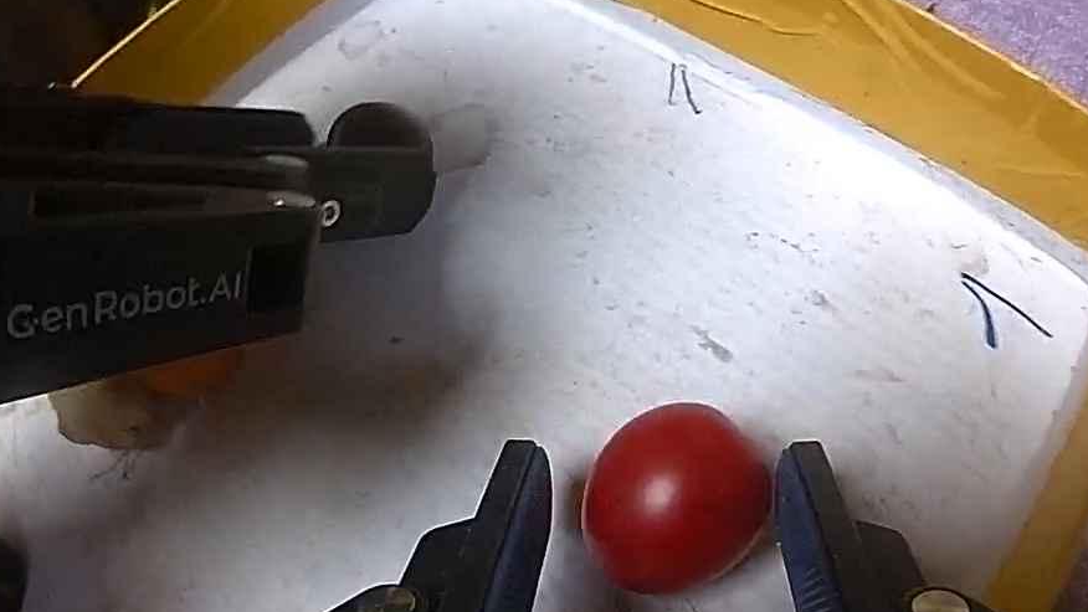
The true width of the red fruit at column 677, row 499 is 2.9 cm.
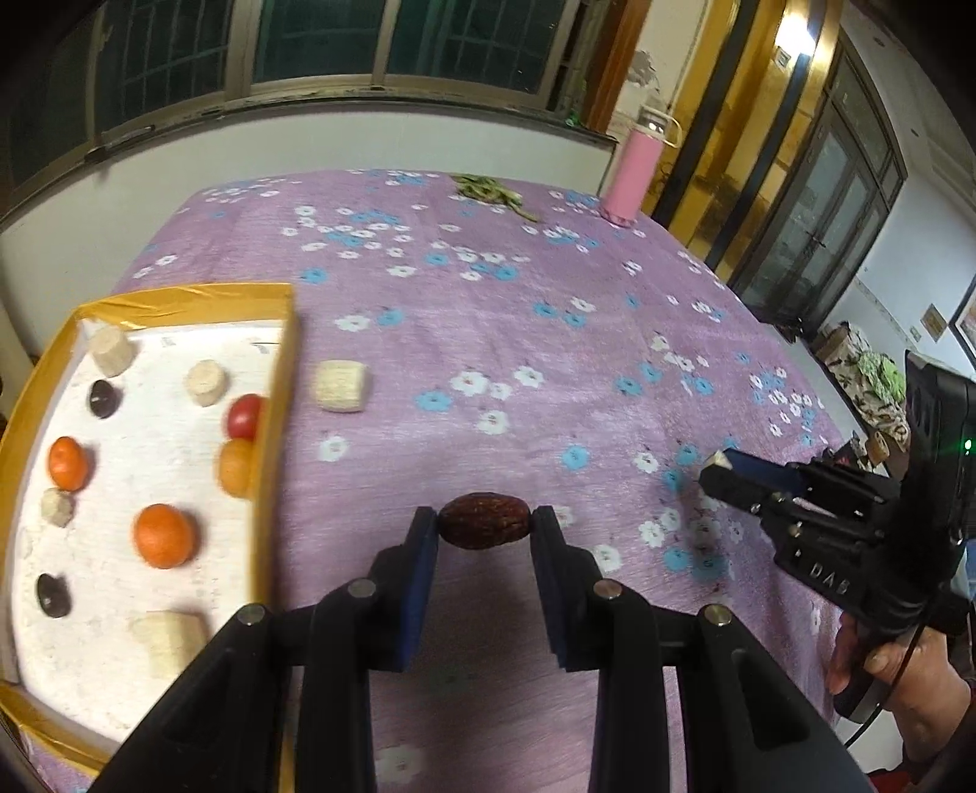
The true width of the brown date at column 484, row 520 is 1.9 cm.
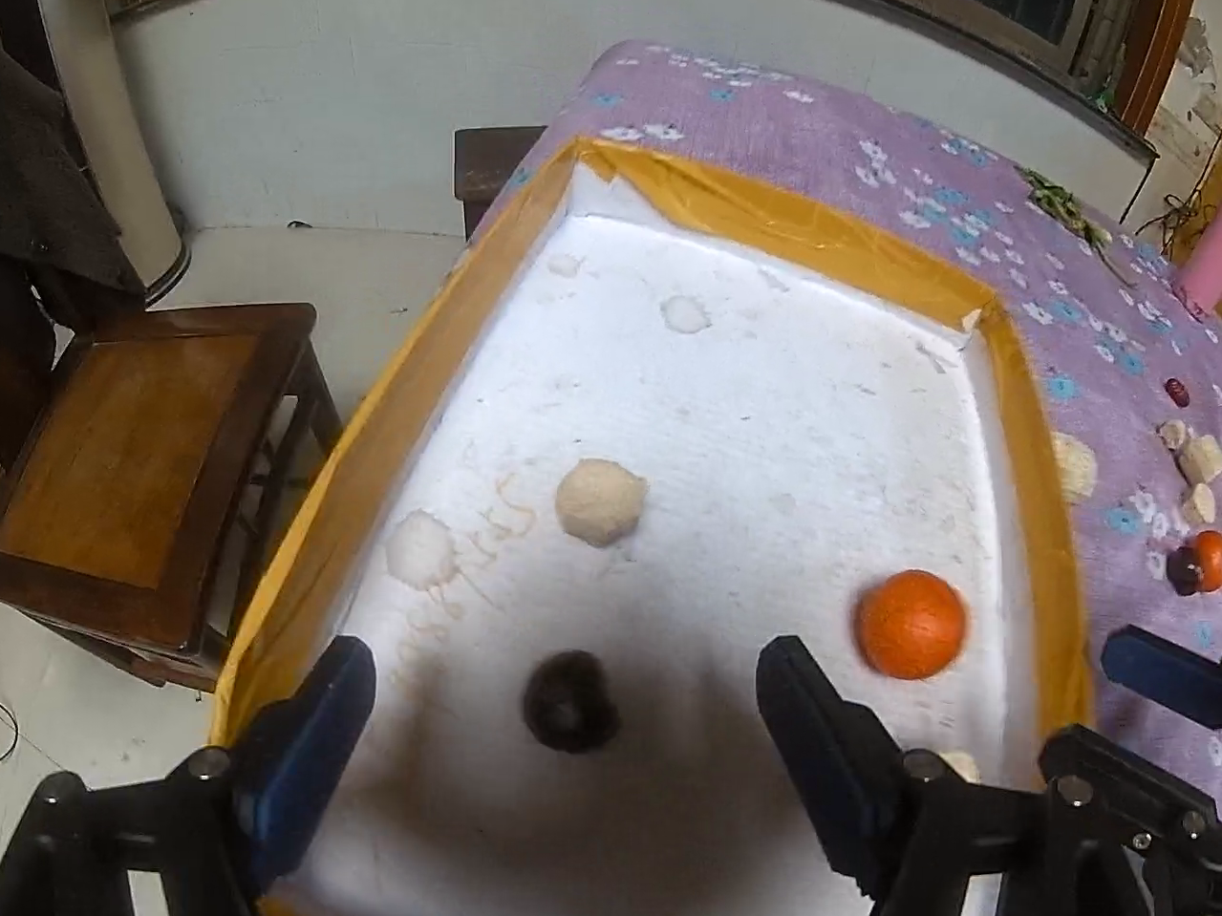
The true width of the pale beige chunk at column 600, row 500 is 2.5 cm.
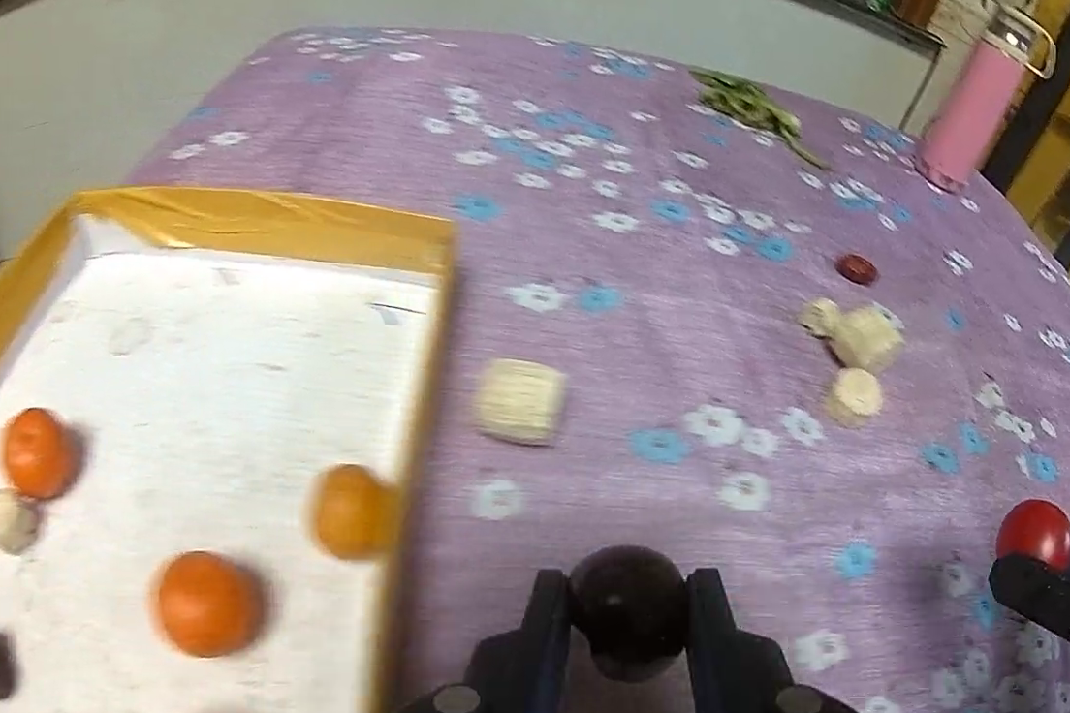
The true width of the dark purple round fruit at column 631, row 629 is 2.2 cm.
